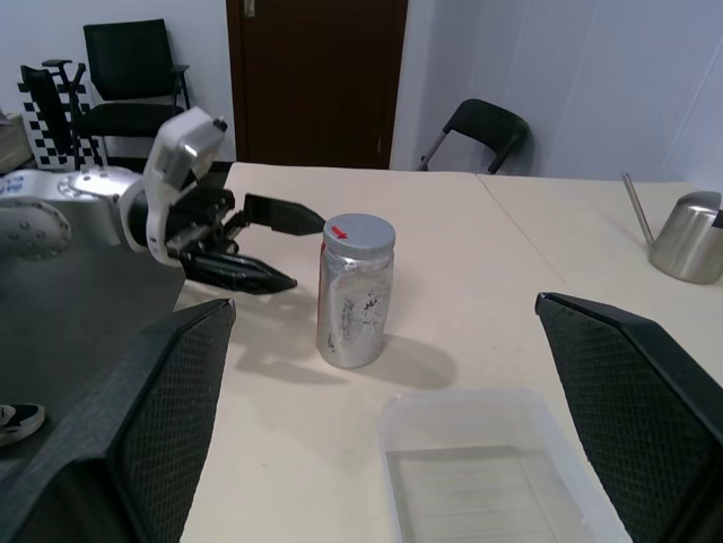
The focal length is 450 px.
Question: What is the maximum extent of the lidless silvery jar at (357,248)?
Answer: Maybe 12.0 cm.

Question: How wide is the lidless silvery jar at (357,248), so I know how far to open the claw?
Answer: Just about 5.1 cm.

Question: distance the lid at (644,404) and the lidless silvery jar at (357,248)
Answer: About 23.5 cm.

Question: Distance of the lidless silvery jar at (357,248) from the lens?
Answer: About 29.7 cm from the camera.

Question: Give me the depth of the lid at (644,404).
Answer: Estimated at 6.8 cm.

